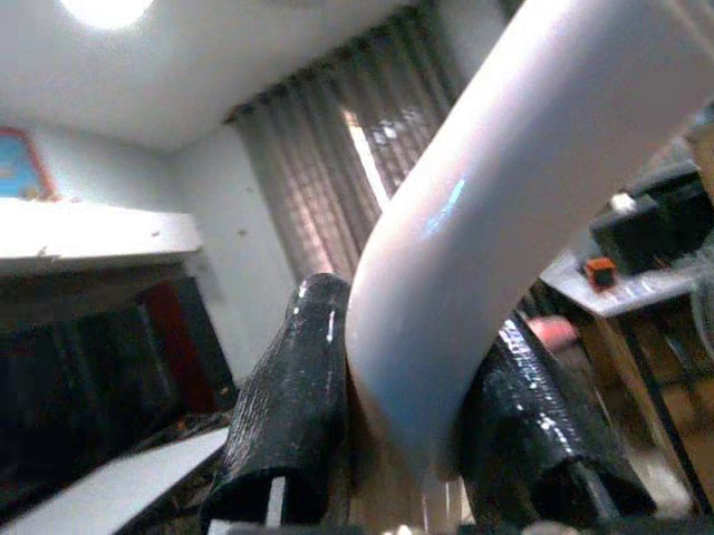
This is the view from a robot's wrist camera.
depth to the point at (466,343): 6.1cm
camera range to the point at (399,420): 6.3cm
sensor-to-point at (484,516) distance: 6.1cm
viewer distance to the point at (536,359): 6.1cm
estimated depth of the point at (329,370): 6.1cm
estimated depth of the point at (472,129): 6.2cm
